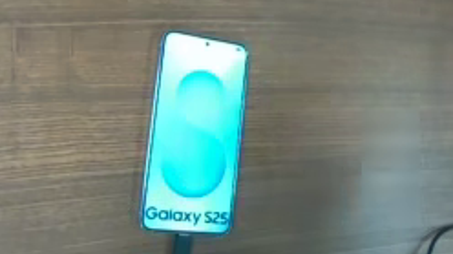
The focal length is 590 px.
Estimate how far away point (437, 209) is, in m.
0.544
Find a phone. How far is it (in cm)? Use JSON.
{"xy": [201, 77], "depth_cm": 44.7}
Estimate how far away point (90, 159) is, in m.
0.410
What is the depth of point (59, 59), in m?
0.407
